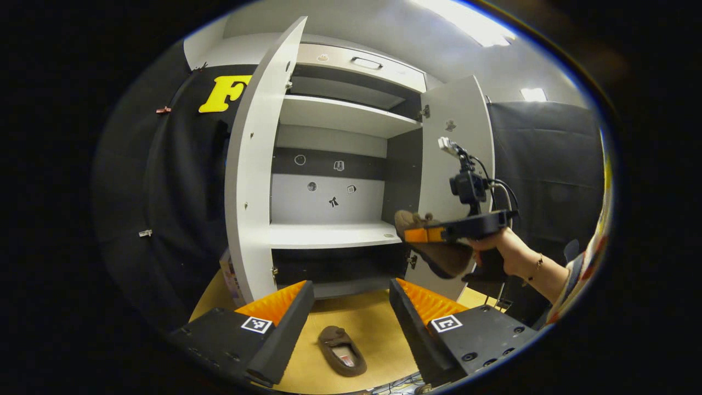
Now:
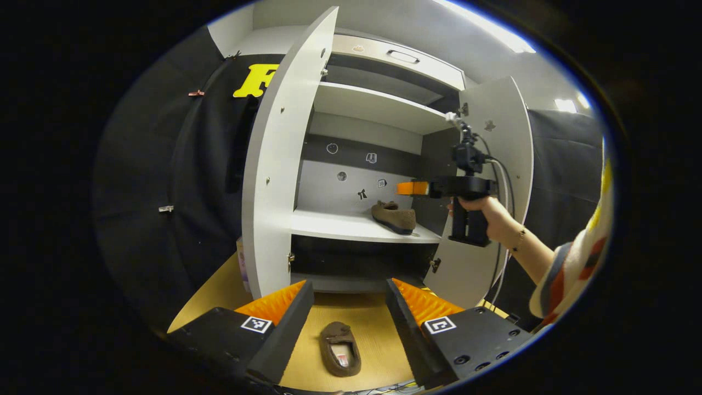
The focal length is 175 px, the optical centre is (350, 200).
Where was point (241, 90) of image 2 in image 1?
[206, 105]
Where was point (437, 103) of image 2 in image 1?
[399, 106]
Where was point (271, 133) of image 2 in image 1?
[245, 157]
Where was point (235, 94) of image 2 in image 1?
[200, 109]
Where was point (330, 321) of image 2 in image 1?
[324, 326]
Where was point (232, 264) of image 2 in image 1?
[218, 283]
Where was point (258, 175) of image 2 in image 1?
[238, 200]
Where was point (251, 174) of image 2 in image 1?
[231, 200]
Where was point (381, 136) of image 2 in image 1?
[347, 143]
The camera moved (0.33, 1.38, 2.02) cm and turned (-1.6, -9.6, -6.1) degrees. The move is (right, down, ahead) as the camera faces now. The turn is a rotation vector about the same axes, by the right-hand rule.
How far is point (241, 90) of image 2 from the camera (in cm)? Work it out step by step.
Same point in image 1: (206, 105)
Lens distortion: too large to triangulate
Depth by eye ≈ 63.2 cm
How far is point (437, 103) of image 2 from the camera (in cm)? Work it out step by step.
Same point in image 1: (399, 106)
Lens distortion: too large to triangulate
Depth by eye ≈ 59.6 cm
